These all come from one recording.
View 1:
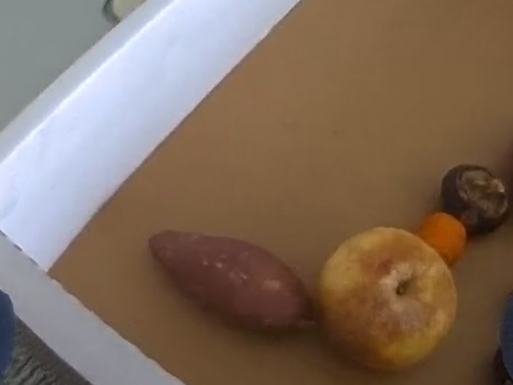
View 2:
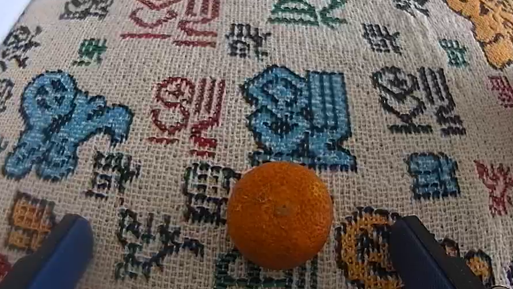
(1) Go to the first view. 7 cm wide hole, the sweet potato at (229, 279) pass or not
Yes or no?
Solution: yes
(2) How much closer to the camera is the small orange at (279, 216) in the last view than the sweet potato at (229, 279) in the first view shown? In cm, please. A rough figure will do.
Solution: 18 cm
